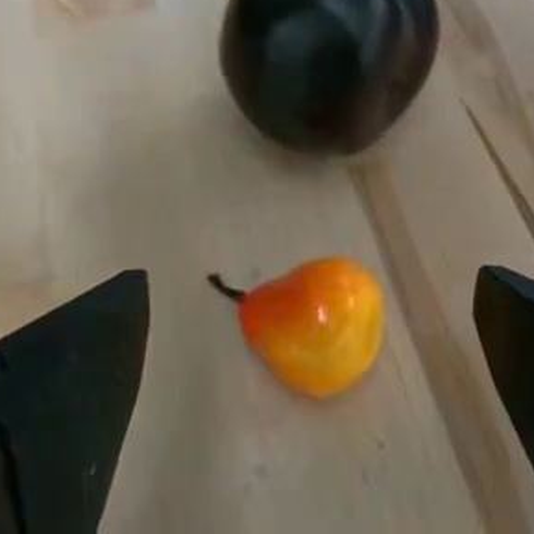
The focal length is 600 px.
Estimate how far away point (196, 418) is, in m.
0.14
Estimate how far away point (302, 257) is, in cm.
16.7
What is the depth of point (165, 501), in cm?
13.6
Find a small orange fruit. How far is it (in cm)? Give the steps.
Position in the image: (313, 313)
Edge pixels: (247, 340), (383, 318)
Size in pixels = √((383 − 247)² + (340 − 318)²) = 138 px
True size ≈ 3.2 cm
Depth = focal length × true size / size in pixels = 600 × 3.2 / 138 = 13.9 cm
